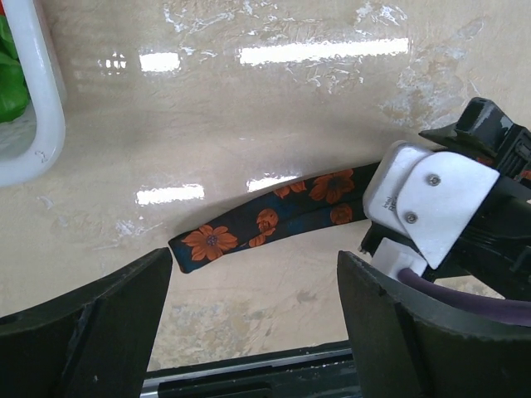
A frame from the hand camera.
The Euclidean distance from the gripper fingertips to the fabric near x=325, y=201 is 17.8 centimetres.
